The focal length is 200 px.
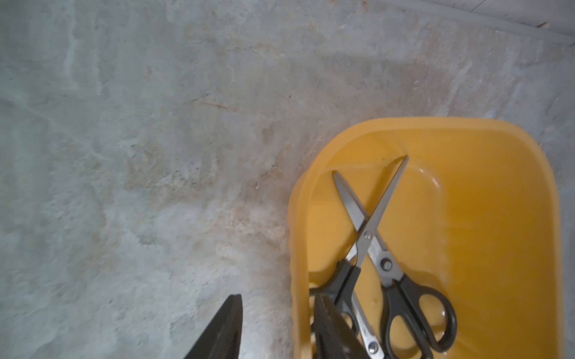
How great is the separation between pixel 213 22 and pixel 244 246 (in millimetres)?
157

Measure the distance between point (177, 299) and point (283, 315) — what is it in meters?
0.080

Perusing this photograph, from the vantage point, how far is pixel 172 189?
14.4 cm

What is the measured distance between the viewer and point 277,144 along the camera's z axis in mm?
158

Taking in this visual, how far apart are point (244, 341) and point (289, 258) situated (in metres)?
0.067

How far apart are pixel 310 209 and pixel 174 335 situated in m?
0.131

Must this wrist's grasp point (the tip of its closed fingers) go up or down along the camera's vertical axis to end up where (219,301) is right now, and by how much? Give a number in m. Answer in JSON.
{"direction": "down", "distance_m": 0.029}

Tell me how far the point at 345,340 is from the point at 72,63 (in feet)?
0.696

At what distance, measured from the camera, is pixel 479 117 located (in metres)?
0.187

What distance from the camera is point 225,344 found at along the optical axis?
2.74 inches

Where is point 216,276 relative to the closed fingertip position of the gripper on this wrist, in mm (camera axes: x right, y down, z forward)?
(-48, 12, 54)

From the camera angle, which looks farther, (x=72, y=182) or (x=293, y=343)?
(x=293, y=343)

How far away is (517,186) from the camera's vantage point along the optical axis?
0.127 m

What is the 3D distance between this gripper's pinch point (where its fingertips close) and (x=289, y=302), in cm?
7.2

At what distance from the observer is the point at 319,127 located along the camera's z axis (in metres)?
0.163

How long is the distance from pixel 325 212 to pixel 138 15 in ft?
0.619

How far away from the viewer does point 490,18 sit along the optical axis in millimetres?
188

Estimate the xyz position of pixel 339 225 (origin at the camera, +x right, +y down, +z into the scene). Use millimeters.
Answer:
(47, 29, 162)

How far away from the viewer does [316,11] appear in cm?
16.1

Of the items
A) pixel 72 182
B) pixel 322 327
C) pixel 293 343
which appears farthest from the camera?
pixel 293 343

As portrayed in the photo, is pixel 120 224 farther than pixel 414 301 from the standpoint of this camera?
No

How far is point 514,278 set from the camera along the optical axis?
0.454 ft

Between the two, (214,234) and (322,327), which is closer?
(322,327)

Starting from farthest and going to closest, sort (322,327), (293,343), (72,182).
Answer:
(293,343), (72,182), (322,327)

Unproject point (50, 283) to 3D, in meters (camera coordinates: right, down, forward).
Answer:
(-0.152, 0.059, 0.132)

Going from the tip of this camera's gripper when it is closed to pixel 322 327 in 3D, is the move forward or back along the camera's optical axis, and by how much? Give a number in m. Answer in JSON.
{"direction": "back", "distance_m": 0.017}

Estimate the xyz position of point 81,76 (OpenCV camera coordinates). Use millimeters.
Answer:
(-133, -69, 134)
